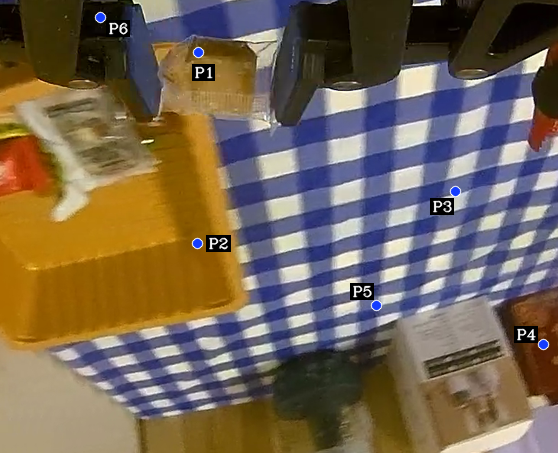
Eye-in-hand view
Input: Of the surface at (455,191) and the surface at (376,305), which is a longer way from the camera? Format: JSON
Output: {"value": "surface at (376,305)"}
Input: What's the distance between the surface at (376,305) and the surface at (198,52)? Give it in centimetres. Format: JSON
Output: {"value_cm": 58.7}
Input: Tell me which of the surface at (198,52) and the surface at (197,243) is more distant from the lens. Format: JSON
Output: {"value": "surface at (197,243)"}
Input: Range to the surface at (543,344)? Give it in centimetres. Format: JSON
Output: {"value_cm": 72.1}
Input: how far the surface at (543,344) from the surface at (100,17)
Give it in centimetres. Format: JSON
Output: {"value_cm": 77.1}
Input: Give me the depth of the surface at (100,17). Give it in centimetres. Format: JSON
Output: {"value_cm": 9.0}
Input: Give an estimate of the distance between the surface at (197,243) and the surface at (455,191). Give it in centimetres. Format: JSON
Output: {"value_cm": 24.6}
